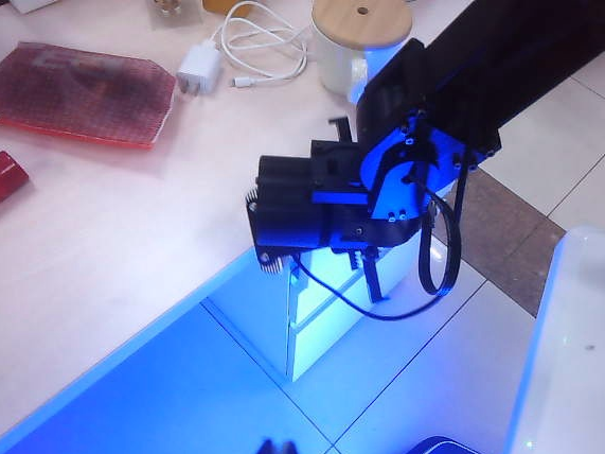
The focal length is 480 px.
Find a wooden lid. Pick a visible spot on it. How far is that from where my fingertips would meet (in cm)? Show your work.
Where the fingertips would meet: at (278, 449), depth: about 9.5 cm
Wooden lid: at (355, 23), depth: about 48.7 cm
Ahead = object depth - fingertip depth = 48.7 - 9.5 = 39.2 cm
Right of the fingertips: about 3.9 cm
Down from the fingertips: about -27.2 cm
Distance = sqrt(ahead^2 + right^2 + down^2) = sqrt(39.2^2 + 3.9^2 + (-27.2)^2) = 47.9 cm
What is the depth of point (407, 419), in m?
1.172
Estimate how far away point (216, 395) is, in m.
1.153
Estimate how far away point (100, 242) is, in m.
0.433
